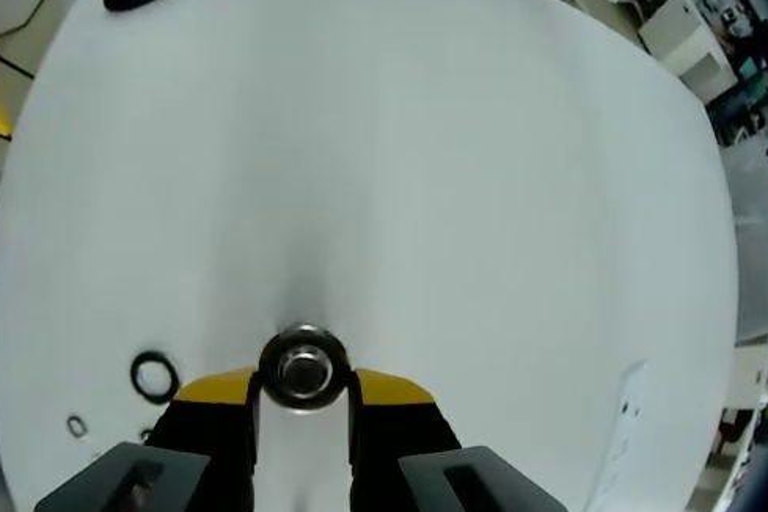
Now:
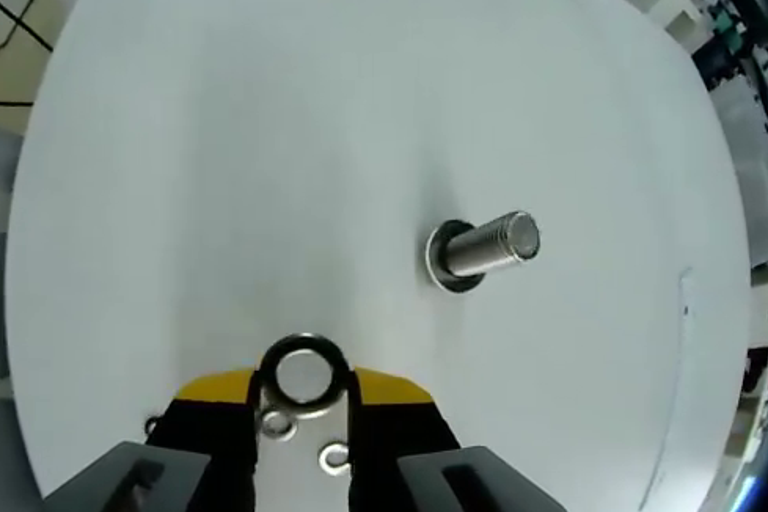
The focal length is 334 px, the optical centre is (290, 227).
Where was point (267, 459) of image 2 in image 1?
hidden
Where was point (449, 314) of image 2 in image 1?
hidden
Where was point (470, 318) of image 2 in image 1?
hidden
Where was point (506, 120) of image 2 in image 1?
[409, 210]
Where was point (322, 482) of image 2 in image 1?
hidden
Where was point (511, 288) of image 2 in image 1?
hidden
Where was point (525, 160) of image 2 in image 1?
[419, 258]
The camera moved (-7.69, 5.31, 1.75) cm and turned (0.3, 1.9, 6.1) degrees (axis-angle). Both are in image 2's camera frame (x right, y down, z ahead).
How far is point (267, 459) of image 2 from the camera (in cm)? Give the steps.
In image 1: hidden, so can't triangulate
Estimated depth ≈ 13.9 cm
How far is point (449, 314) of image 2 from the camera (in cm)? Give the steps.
In image 1: hidden, so can't triangulate
Estimated depth ≈ 15.3 cm
